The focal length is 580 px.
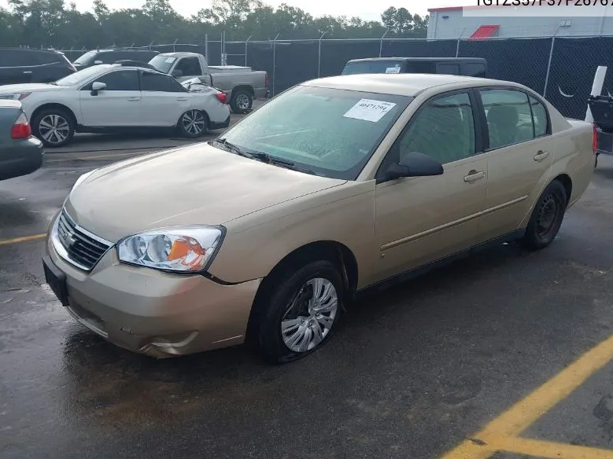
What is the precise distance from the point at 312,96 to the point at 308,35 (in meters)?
47.3

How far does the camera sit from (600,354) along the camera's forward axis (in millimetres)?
3711

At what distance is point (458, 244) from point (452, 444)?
1.89 meters

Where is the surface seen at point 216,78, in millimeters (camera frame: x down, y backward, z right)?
(-4330, -16692, -2585)

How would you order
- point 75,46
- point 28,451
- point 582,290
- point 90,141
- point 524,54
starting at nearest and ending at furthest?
point 28,451 < point 582,290 < point 90,141 < point 524,54 < point 75,46

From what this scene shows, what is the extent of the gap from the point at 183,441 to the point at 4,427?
889 millimetres

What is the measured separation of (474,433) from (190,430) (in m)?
1.43

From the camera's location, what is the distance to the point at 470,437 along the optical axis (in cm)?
292

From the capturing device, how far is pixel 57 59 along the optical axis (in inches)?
591

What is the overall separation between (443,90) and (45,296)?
330 cm

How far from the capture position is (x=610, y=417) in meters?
3.08

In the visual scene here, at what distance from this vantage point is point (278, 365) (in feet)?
11.4

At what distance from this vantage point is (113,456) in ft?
8.95

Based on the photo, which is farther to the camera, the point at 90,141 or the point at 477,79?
the point at 90,141

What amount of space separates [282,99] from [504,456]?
313cm

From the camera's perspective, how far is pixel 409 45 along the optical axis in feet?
61.3

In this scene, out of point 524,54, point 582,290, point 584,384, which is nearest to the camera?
point 584,384

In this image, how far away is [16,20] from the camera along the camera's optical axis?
43933 millimetres

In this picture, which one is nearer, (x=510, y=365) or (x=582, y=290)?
(x=510, y=365)

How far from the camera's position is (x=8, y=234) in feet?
18.5

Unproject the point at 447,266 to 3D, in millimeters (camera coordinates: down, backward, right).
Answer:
(306, -4870, 1178)

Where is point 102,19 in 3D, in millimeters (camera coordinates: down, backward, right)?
(-17759, -49356, -17187)

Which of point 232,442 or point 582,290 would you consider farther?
point 582,290
